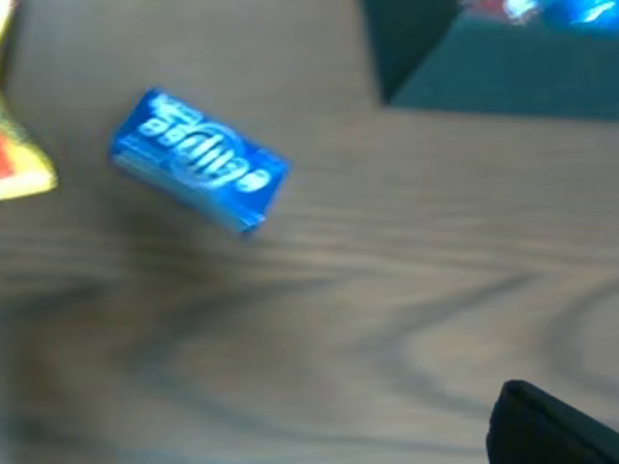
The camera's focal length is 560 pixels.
1. Trimming one side off the image so that the blue Eclipse gum box located at 176,149 stays in, which side goes, the right or left?
right
2. To slide the blue Eclipse gum box located at 176,149 to the nearest side edge of the photo, which way should it move, left or right?
left
